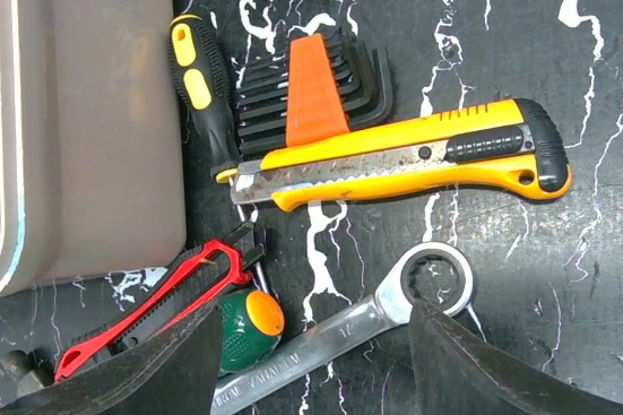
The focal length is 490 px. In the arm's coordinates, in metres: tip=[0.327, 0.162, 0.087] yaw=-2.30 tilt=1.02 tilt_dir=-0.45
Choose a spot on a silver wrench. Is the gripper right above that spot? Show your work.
Silver wrench: at (378, 313)
Spot straight below the gripper: (376, 307)
Error right in the picture ≈ 0.001 m
Error up in the picture ≈ -0.002 m
Picture right, in the arm's axes = (cos(yaw), sin(yaw)) = (cos(-2.30), sin(-2.30)) = (-0.666, -0.746)
Picture up, in the arm's axes = (-sin(yaw), cos(yaw)) = (0.746, -0.666)
Move = error right · picture right + error up · picture up = 0.001 · (-0.666, -0.746) + (-0.002) · (0.746, -0.666) = (-0.002, 0.001) m
New position = tip + move = (0.327, 0.162) + (-0.002, 0.001) = (0.325, 0.163) m
Length of the move = √((-0.002)² + 0.001²) = 0.002 m
Lined up (within 0.02 m)? 0.002 < 0.02, so yes
